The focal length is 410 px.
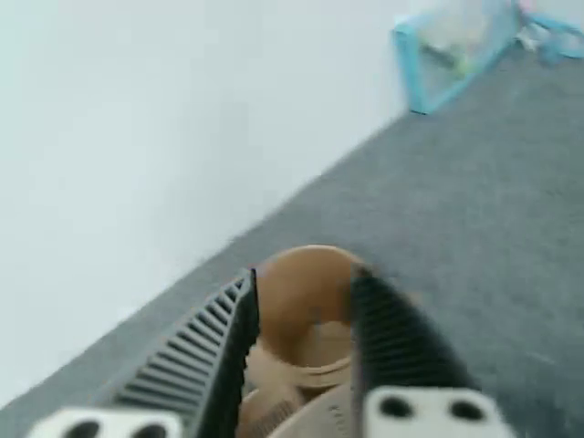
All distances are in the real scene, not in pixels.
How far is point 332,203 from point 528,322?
21.7 centimetres

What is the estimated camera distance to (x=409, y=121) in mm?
508

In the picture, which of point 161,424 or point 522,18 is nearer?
point 161,424

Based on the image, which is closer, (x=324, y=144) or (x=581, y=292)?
(x=581, y=292)

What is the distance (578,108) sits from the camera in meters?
0.469

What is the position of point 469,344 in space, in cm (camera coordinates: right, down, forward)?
(14.6, 10.0, 33.9)

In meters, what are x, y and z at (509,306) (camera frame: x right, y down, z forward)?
(0.184, 0.070, 0.349)

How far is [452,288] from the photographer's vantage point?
0.368 m

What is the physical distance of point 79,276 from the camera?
1.429 ft

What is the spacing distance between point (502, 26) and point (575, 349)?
0.468 meters

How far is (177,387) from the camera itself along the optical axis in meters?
0.083

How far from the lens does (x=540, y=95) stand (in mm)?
488

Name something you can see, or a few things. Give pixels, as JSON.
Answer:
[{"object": "brown paper cup", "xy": [306, 315]}]

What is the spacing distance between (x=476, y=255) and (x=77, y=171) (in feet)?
1.226

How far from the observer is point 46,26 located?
0.999ft

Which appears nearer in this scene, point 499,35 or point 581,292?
point 581,292

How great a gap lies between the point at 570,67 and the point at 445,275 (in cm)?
33.7

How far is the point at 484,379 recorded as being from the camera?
1.060 ft
